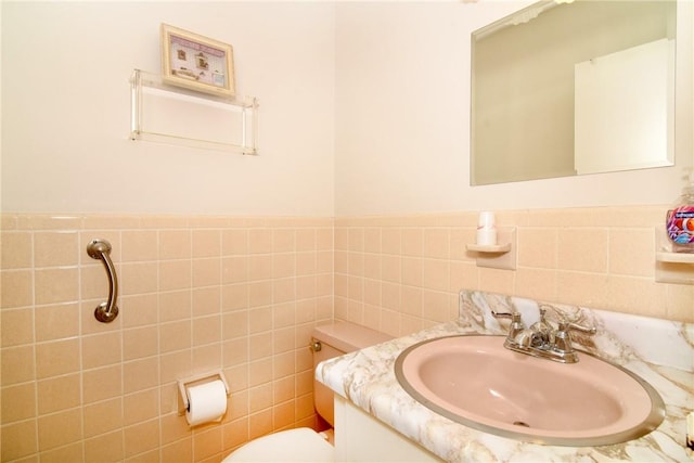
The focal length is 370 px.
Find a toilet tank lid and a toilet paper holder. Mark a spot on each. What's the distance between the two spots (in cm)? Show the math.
Toilet tank lid: at (348, 336), depth ≈ 113.3 cm
Toilet paper holder: at (195, 382), depth ≈ 103.6 cm
Difference in the image plane ≈ 43.5 cm
Depth difference = 113.3 - 103.6 = 9.7 cm
Distance = sqrt(difference in the image plane^2 + depth difference^2) = sqrt(43.5^2 + 9.7^2) = 44.6 cm
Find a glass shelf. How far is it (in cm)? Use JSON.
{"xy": [191, 116], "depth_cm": 103.5}
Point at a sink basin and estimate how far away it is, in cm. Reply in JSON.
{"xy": [529, 391], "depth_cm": 70.9}
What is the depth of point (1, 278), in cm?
81.5
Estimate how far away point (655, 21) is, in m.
0.721
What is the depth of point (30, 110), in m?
0.843
